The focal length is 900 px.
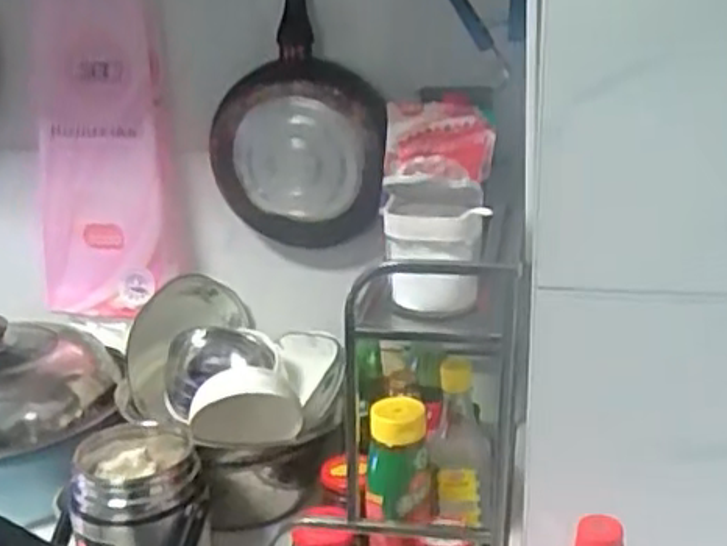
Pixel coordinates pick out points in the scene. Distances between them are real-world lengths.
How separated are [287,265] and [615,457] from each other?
0.67 metres

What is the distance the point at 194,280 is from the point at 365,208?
26.3 centimetres

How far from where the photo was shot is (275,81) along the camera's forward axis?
126.1cm

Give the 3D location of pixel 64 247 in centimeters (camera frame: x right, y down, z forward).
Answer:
(-43.8, -3.8, 133.9)

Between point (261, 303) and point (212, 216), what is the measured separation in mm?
154

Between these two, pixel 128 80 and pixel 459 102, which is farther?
pixel 128 80

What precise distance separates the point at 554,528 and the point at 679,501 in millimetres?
113

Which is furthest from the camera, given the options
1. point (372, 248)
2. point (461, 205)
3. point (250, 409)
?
point (372, 248)

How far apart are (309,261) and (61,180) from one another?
1.245 feet

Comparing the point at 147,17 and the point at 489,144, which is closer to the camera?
the point at 489,144

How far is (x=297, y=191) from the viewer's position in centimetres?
123.5

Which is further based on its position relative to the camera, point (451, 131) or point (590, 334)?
point (451, 131)

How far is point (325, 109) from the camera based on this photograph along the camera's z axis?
1.20 metres

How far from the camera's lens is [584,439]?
0.75 m

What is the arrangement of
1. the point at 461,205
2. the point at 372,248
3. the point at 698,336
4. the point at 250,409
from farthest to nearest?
the point at 372,248, the point at 250,409, the point at 461,205, the point at 698,336

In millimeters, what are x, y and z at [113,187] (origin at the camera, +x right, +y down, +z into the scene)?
(-353, -120, 1285)

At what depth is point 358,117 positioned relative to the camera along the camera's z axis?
1194 millimetres

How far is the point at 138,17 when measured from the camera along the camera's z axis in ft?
4.29

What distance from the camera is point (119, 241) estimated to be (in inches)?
50.45

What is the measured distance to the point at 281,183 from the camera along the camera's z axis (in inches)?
48.64

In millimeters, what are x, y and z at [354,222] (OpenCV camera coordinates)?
(-11, -67, 1191)

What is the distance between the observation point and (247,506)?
3.718ft

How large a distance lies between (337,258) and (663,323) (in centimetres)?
63.7
